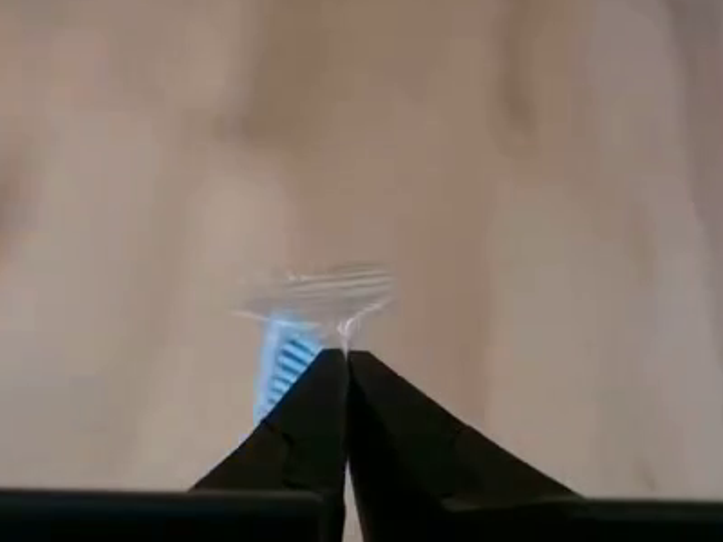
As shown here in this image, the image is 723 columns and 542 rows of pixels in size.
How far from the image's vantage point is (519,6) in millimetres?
335

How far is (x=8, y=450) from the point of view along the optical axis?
0.733ft

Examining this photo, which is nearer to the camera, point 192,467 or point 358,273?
point 192,467

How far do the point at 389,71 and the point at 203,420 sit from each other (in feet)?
0.658

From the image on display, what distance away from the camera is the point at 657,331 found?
258 mm

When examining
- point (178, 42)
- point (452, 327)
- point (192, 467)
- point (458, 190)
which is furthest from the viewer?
point (178, 42)

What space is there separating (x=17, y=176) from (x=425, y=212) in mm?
206

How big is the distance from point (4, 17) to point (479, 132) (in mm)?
285

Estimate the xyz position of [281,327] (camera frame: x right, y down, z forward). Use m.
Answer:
(-0.035, 0.025, 0.251)

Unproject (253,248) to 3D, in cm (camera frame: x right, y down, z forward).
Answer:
(-5.0, -1.0, 26.6)

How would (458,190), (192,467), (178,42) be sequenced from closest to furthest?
(192,467) < (458,190) < (178,42)

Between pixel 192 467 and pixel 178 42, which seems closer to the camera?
pixel 192 467

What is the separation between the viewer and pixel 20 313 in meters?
0.248

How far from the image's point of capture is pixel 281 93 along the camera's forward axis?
0.305m

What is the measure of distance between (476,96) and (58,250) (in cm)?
22.0

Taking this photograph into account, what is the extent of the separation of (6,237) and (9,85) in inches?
3.87

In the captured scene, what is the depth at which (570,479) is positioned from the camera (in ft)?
0.758

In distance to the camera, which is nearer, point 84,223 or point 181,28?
point 84,223

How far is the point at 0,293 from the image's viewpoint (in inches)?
9.92

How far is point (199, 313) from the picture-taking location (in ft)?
0.826

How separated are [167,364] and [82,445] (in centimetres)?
4.7

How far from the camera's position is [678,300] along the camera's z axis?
26.4cm

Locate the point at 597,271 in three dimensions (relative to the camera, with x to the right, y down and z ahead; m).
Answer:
(0.101, 0.000, 0.268)
